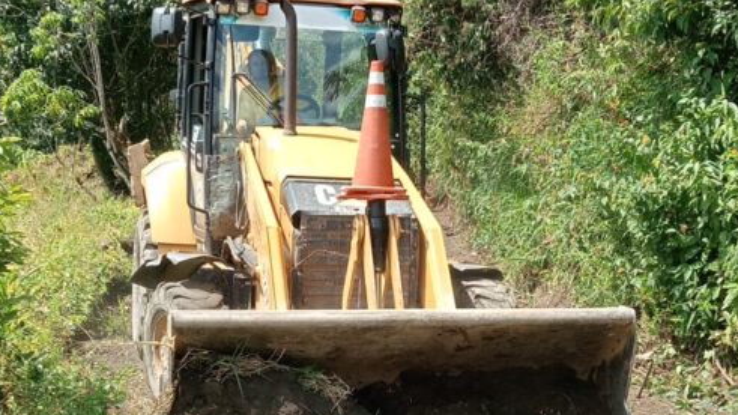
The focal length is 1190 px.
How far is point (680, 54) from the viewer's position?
892cm

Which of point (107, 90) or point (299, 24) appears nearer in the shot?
point (299, 24)

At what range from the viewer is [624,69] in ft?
31.9

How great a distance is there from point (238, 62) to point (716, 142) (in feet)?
10.7

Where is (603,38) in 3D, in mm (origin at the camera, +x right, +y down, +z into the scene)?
(2081, -1495, 10712)

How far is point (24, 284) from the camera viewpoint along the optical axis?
9.57 meters

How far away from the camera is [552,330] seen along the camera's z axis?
5.91 meters

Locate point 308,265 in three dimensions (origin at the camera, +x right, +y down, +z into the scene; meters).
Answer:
(-0.32, 0.31, 6.37)

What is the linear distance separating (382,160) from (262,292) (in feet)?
3.24

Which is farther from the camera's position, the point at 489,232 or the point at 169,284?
the point at 489,232

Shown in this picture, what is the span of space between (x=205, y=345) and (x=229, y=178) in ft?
6.73

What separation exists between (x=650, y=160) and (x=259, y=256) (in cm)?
331

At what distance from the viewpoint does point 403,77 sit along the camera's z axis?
780 centimetres

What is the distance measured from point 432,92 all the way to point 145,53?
639 cm

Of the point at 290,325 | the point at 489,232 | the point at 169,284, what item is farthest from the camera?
the point at 489,232

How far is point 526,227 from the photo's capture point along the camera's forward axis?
36.6 feet

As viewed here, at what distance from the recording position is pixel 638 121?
29.6 feet

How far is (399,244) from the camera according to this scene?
6389mm

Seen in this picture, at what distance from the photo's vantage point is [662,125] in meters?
8.69

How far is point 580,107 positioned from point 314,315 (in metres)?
6.00

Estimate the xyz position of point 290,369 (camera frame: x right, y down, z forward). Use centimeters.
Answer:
(-38, 78, 573)

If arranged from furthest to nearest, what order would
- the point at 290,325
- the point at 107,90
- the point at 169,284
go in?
the point at 107,90 → the point at 169,284 → the point at 290,325

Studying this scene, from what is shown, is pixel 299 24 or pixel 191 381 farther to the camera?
pixel 299 24
